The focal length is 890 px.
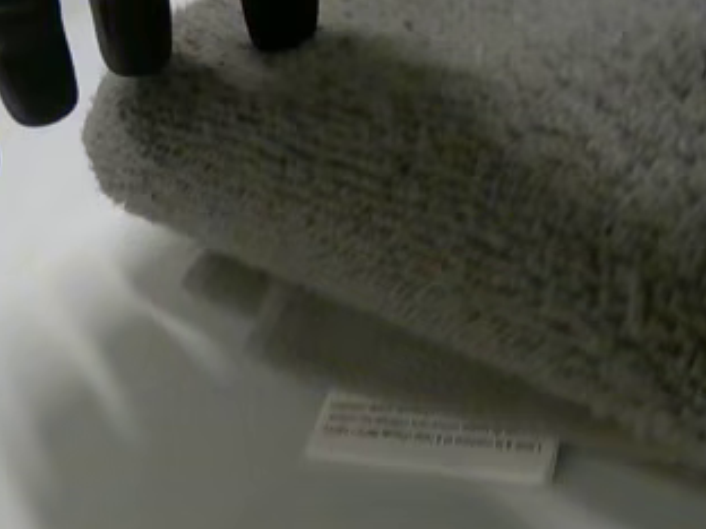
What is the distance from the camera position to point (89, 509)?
0.212m

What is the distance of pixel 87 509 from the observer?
0.695ft

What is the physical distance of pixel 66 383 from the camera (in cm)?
25.1

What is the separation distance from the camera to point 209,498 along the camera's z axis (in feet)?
0.672

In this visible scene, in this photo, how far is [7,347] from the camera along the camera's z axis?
27.2cm

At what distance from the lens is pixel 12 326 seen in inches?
11.03

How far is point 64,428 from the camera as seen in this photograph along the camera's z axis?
0.777 ft

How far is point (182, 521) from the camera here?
202 millimetres
